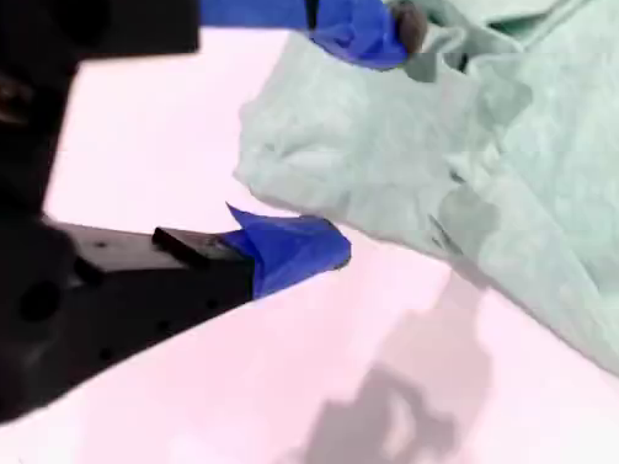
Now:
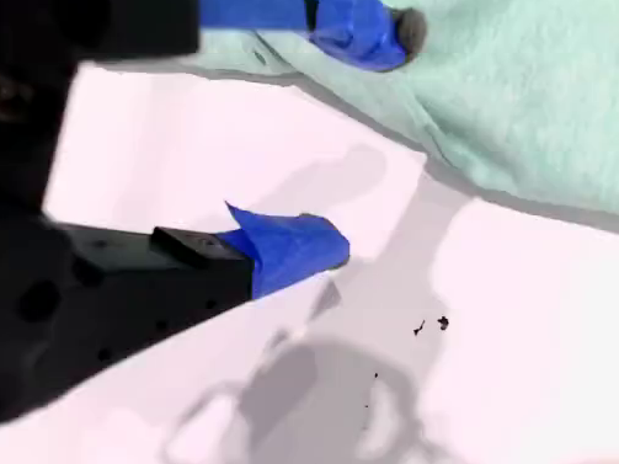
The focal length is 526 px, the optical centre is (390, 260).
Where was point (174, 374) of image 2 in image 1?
out of view
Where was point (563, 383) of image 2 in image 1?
out of view
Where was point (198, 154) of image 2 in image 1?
[411, 260]
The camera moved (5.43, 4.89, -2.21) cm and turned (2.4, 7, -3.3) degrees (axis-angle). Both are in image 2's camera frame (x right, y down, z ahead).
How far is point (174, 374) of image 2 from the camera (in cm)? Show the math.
In image 1: out of view, so can't triangulate
Depth by eye ≈ 17.8 cm
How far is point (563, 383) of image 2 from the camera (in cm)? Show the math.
In image 1: out of view, so can't triangulate
Depth by eye ≈ 12.8 cm
